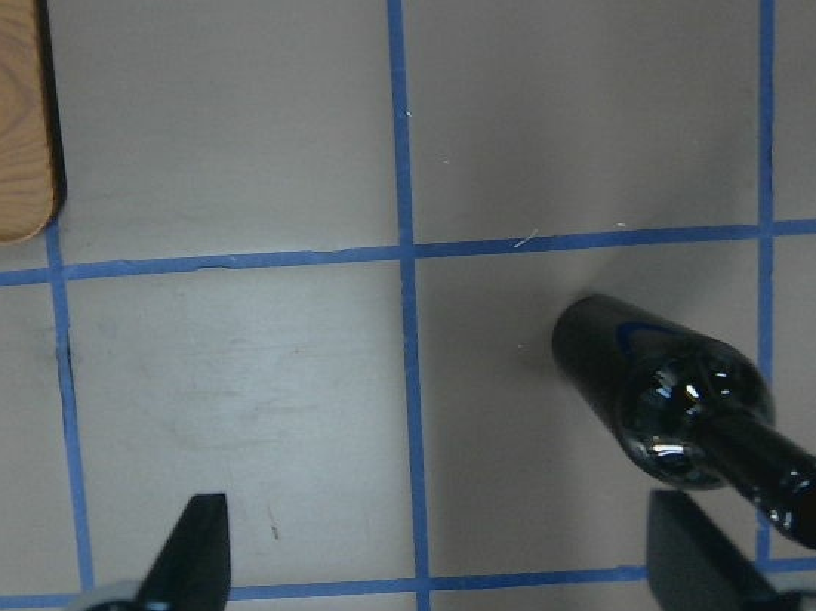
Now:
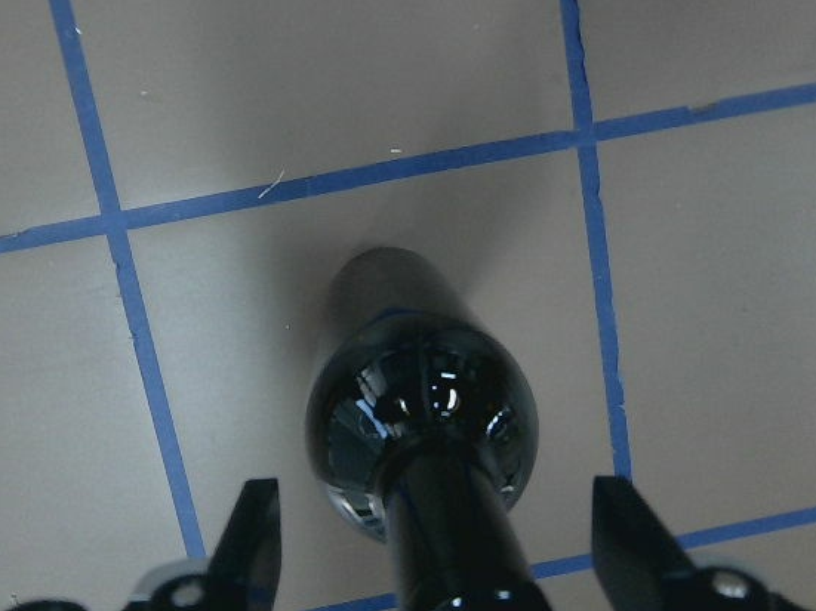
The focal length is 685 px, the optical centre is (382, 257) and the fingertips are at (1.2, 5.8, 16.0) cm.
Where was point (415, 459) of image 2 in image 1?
[714, 418]
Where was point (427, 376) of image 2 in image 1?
[706, 373]
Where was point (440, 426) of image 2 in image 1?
[725, 401]
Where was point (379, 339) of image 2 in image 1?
[661, 352]
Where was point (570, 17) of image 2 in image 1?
[765, 143]
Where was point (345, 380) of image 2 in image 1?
[645, 377]
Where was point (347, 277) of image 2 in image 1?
[581, 312]
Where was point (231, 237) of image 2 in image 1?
[489, 274]
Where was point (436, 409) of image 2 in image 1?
[718, 392]
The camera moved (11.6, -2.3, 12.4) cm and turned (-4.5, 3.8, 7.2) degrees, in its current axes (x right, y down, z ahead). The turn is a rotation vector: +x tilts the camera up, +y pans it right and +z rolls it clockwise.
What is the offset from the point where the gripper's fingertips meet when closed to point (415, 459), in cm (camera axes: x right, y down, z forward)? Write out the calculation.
Match in image 1: (714, 418)
Lens distortion: small
With the camera's turn undone = (714, 418) rotated by (4.5, -3.8, -7.2) degrees = (669, 320)
Disparity in x = 669 - 415 = 254 px
Pixels from centre = 669 - 382 = 287 px
Depth = (focal length * move right - pixels from centre * move ahead) / disparity = (685 * 11.6 - 287 * 12.4) / 254 = (7946 - 3558.8) / 254 = 4387.2 / 254 = 17.3 cm
Right of the camera = (x - centre x) * depth / focal length = (415 - 382) * 17.3 / 685 = 0.8 cm
Down from the camera = (y - centre y) * depth / focal length = (459 - 257) * 17.3 / 685 = 5.1 cm
Offset = (right, down, depth) - fingertips = (0.8, 5.1, 17.3) - (1.2, 5.8, 16.0) = (-0.4, -0.7, 1.3) cm
Is that point where the fingertips would close? maybe
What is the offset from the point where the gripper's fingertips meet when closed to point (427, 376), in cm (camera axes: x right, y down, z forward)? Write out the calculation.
Match in image 1: (706, 373)
Lens distortion: small
With the camera's turn undone = (706, 373) rotated by (4.5, -3.8, -7.2) degrees = (658, 279)
Disparity in x = 658 - 427 = 231 px
Pixels from centre = 658 - 382 = 276 px
Depth = (focal length * move right - pixels from centre * move ahead) / disparity = (685 * 11.6 - 276 * 12.4) / 231 = (7946 - 3422.4) / 231 = 4523.6 / 231 = 19.6 cm
Right of the camera = (x - centre x) * depth / focal length = (427 - 382) * 19.6 / 685 = 1.3 cm
Down from the camera = (y - centre y) * depth / focal length = (376 - 257) * 19.6 / 685 = 3.4 cm
Offset = (right, down, depth) - fingertips = (1.3, 3.4, 19.6) - (1.2, 5.8, 16.0) = (0.1, -2.4, 3.6) cm
Is that point where the fingertips would close? no
